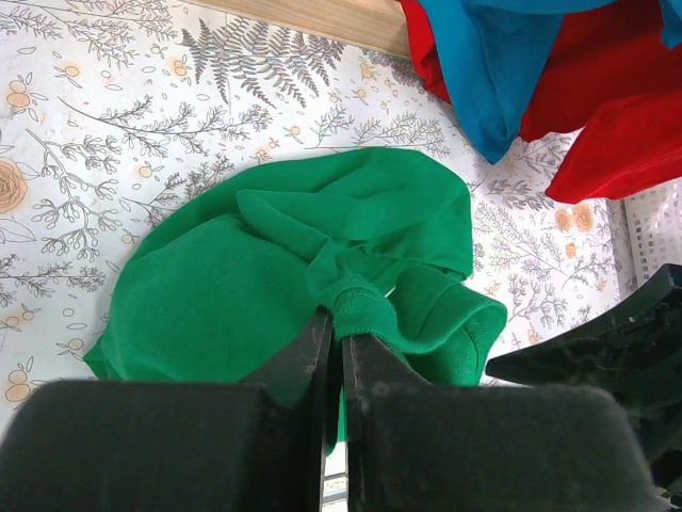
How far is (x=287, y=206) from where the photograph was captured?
1.023 feet

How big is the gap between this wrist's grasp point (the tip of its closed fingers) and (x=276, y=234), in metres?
0.15

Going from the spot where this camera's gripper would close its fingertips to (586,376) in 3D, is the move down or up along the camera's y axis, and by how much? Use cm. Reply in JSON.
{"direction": "down", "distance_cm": 4.7}

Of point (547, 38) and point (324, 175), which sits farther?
point (547, 38)

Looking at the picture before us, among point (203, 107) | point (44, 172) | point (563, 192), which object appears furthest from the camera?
point (563, 192)

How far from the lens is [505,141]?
1.525 feet

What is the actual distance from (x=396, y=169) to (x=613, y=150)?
0.18 metres

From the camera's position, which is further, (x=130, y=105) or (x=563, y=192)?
(x=563, y=192)

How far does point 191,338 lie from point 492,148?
1.253 feet

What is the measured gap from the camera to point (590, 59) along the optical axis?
0.40 m

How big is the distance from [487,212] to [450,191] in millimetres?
107

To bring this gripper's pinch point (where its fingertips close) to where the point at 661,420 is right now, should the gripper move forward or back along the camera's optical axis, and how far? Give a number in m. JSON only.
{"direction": "forward", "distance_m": 0.035}

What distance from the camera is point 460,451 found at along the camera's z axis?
0.103ft

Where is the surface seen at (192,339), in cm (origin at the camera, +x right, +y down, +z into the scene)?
(-9.4, 4.8, 25.6)

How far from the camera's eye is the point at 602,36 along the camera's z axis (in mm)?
384

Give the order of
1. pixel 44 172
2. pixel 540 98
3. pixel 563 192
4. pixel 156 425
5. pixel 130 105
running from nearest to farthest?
pixel 156 425 < pixel 44 172 < pixel 130 105 < pixel 563 192 < pixel 540 98

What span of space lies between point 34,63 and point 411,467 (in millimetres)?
389

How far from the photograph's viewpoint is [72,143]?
0.993 ft

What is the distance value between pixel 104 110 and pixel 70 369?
19.3 cm

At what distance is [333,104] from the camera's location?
15.85 inches

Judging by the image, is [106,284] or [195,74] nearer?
[106,284]

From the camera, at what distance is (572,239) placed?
52.6 cm

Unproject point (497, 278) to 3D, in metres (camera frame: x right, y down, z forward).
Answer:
(0.171, 0.019, 0.460)

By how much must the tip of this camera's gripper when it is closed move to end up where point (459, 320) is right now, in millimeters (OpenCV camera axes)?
(47, 3, 5)

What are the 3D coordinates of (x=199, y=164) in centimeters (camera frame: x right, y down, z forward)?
(-11.8, -8.0, 34.0)

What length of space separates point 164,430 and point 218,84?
376 millimetres

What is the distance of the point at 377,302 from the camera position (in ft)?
0.42
